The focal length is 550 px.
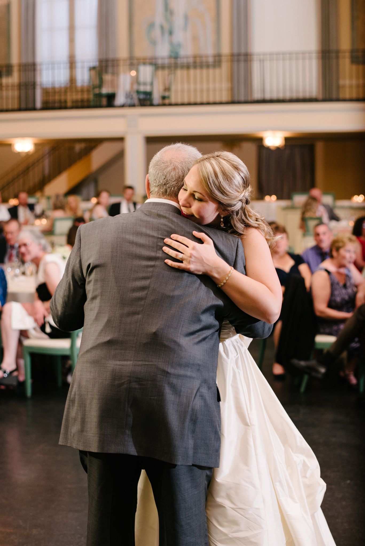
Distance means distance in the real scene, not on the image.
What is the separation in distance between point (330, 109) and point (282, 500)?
9.75 metres

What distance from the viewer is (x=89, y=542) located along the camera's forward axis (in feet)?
4.45

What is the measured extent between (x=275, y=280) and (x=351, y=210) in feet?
30.4

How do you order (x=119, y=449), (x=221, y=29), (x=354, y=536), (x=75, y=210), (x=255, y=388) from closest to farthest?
1. (x=119, y=449)
2. (x=255, y=388)
3. (x=354, y=536)
4. (x=75, y=210)
5. (x=221, y=29)

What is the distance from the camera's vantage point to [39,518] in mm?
2221

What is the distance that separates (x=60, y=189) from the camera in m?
12.8

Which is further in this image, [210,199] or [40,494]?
[40,494]

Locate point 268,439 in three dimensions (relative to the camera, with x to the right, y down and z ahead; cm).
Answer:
(25, 48, 156)

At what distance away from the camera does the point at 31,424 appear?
3.31m

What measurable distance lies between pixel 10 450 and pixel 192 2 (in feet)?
36.4

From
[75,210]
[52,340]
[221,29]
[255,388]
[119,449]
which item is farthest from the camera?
[221,29]

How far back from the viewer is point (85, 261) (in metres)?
1.30

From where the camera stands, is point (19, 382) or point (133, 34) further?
point (133, 34)

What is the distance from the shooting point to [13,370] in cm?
408

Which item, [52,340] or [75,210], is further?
[75,210]

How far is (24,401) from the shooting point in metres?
3.80

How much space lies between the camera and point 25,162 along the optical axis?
1333 centimetres

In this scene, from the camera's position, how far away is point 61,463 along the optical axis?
9.09 feet

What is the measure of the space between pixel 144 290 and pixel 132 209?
7.45m

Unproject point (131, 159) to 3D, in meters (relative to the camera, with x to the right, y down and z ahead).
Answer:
(-0.99, -2.21, 10.62)

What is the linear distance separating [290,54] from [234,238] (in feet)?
37.2

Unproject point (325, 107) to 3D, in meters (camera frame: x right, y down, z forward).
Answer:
(2.67, -3.10, 10.19)

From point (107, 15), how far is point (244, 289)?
12.1 meters
